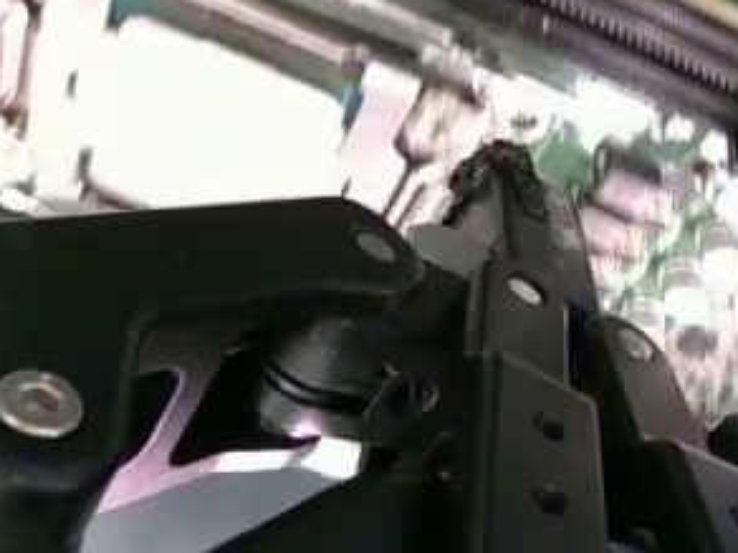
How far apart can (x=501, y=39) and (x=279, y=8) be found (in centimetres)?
3.6

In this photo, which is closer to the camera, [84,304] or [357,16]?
[84,304]

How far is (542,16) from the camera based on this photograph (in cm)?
15.5

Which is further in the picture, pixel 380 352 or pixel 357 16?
pixel 357 16

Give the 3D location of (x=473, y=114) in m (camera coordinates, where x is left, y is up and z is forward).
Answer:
(-0.018, 0.028, 0.172)

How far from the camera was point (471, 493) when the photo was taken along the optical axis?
0.079 meters

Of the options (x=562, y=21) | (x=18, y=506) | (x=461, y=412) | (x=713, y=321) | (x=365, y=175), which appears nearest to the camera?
(x=18, y=506)

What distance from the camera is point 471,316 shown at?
113 millimetres

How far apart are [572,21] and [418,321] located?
6.6 centimetres

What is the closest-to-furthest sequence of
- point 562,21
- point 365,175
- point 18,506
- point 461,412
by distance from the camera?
point 18,506 < point 461,412 < point 562,21 < point 365,175

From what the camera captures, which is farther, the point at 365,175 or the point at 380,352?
the point at 365,175

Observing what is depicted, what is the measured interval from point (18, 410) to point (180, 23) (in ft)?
0.344

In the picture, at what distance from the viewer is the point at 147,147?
0.610 feet

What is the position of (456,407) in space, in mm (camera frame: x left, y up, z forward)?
(-9, -13, 97)

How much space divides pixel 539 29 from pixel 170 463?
3.62 inches

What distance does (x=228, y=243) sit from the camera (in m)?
0.103

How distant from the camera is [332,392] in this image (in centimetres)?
11.2

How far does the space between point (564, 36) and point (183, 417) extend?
90 mm

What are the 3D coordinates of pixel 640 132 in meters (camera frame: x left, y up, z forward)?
(-0.047, 0.025, 0.171)

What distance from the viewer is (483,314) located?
11.3 centimetres

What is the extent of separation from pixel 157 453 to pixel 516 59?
0.309ft

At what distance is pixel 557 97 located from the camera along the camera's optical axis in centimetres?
16.7

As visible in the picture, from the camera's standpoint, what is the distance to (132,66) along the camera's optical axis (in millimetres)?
172
